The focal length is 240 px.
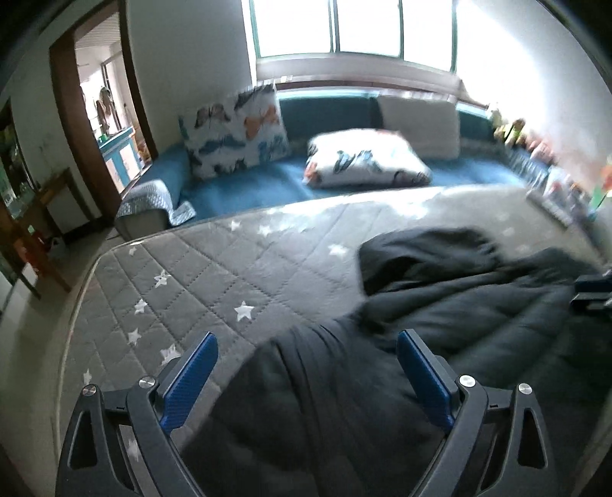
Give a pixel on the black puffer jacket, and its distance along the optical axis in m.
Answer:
[440, 306], 0.151 m

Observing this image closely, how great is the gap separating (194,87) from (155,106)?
1.278ft

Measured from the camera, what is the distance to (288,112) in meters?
1.460

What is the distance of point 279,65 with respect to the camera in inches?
68.16

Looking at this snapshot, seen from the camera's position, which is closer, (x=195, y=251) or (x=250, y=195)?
(x=195, y=251)

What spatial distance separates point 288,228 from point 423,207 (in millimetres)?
256

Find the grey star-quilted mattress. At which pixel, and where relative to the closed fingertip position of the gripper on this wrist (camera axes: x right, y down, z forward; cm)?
[199,275], offset (-15.7, -1.6, 18.9)

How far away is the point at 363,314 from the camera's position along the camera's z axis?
16.3cm

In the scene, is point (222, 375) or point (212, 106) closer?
point (222, 375)

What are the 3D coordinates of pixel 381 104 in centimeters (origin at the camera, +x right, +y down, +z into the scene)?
(58.4, -123.6, 145.4)

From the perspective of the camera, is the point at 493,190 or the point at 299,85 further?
the point at 299,85

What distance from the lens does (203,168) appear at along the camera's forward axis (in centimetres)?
146.3

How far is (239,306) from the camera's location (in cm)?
27.7

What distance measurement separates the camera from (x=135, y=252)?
1.252 feet

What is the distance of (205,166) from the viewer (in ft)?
4.801

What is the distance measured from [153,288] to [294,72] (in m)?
2.476

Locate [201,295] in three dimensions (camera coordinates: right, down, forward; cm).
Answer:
(-14.3, 4.4, 29.5)

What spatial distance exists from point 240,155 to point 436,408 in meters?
1.730

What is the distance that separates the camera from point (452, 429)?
0.044m
